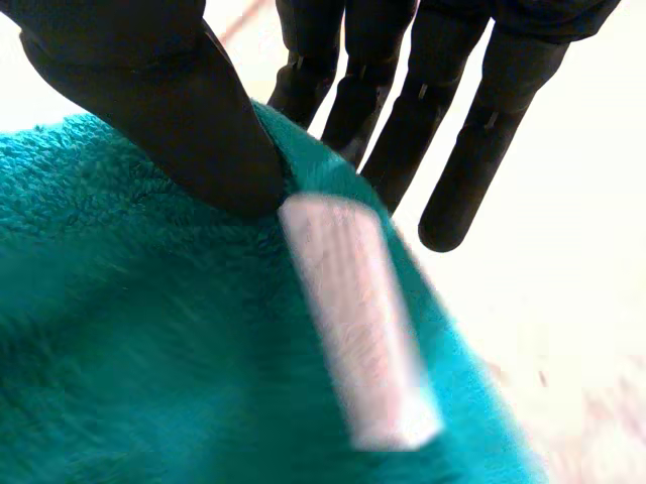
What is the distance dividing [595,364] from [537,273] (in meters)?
0.16

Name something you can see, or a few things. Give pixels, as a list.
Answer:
- white label (358, 323)

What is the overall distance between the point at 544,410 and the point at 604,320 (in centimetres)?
18.0

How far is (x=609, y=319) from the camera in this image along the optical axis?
0.63 m

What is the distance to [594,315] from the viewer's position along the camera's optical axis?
62.8cm

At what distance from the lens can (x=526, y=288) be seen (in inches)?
25.89

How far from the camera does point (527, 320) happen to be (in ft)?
2.10

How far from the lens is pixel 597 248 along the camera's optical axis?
2.174 ft

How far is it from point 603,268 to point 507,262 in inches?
6.19

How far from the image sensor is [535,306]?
2.118 ft

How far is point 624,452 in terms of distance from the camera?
0.56 m

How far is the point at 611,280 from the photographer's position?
2.143ft

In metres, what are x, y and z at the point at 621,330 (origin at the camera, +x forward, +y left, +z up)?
(0.623, -0.477, -0.145)

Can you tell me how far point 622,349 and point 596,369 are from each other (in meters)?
0.06

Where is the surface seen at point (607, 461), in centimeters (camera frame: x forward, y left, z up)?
(55.9, -40.7, -31.6)
